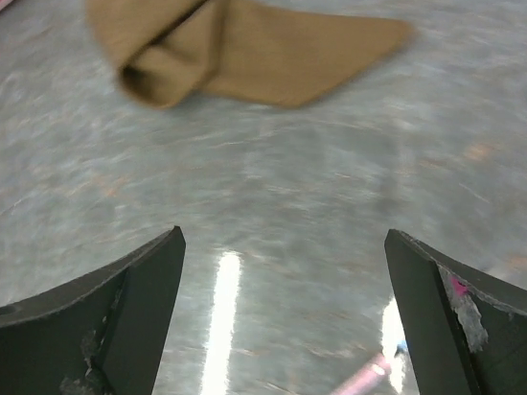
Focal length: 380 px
Give me the fingertip distance to the brown cloth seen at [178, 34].
Roughly 289 mm.
